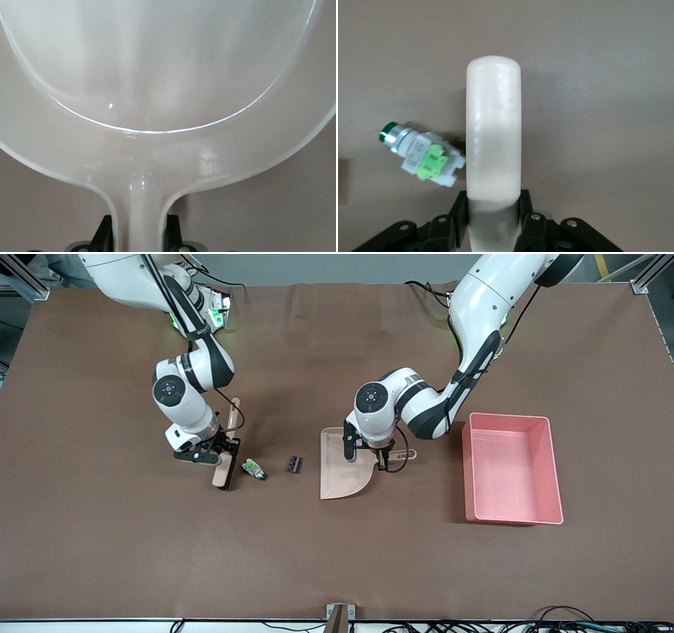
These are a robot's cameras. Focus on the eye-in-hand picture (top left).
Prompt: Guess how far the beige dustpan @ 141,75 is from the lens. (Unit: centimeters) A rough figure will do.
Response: Close to 18 cm.

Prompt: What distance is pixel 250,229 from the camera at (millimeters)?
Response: Close to 211 mm.

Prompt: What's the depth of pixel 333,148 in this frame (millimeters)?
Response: It's roughly 191 mm from the lens.

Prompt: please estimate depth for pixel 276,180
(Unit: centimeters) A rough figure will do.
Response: I'd say 20 cm.

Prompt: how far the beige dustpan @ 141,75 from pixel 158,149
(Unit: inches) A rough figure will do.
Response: Around 2 in.

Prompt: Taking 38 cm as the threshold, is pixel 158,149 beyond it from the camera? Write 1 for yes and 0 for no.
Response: 0

